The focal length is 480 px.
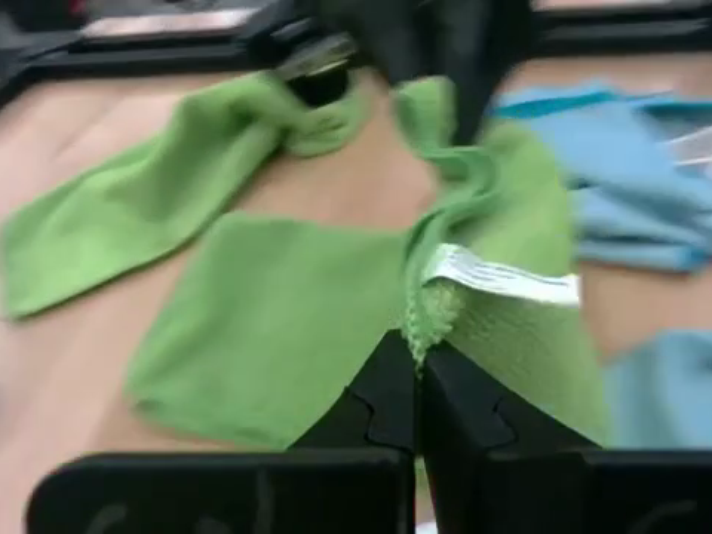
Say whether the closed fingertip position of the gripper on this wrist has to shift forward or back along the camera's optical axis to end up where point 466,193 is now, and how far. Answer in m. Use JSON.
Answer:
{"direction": "forward", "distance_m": 0.032}

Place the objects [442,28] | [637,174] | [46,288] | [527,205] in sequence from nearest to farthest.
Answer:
[527,205] < [442,28] < [637,174] < [46,288]

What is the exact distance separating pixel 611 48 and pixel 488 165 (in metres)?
0.41

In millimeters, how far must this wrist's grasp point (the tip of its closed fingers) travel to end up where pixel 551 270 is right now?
43

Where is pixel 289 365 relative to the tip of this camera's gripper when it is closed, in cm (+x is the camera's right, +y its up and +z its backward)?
(-4.8, -3.3, -15.0)

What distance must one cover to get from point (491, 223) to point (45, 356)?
0.28 metres

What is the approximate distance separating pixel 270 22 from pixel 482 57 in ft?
0.31

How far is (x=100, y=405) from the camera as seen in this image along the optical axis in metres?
0.26

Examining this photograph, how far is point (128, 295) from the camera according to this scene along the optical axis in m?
0.31

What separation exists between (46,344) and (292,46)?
22.8 cm

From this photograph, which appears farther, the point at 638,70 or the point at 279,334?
the point at 638,70

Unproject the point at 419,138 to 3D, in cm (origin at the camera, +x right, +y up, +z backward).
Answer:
(2.1, 4.3, -16.2)

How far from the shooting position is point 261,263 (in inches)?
12.08

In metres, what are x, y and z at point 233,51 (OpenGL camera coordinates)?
(-0.130, 0.231, -0.516)

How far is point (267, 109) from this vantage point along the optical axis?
365mm

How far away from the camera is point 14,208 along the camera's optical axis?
15.61 inches

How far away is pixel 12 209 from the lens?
1.296 feet

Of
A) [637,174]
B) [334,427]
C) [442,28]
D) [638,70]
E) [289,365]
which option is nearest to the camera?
[334,427]

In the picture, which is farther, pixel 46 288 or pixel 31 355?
pixel 46 288

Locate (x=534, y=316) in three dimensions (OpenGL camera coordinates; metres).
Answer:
(0.044, -0.012, -0.116)

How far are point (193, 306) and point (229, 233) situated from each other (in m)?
0.06

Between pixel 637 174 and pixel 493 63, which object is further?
pixel 637 174

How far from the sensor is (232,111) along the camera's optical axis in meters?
0.36

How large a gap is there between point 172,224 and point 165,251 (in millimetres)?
23

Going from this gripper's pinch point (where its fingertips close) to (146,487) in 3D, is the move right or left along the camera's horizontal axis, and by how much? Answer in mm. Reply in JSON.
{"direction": "left", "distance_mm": 29}

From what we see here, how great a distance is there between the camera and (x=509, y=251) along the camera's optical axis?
0.12m

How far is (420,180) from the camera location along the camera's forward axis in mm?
359
